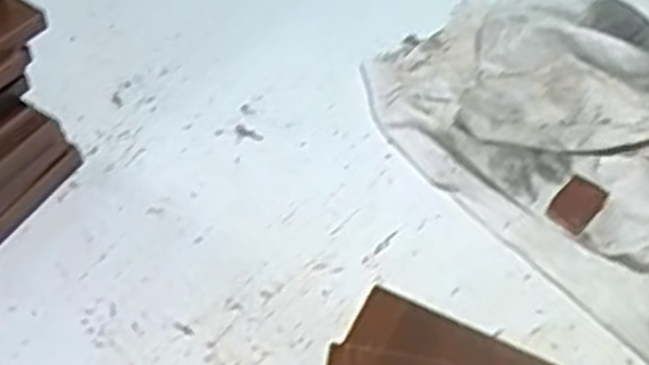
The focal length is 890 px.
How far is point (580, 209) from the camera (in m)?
0.565
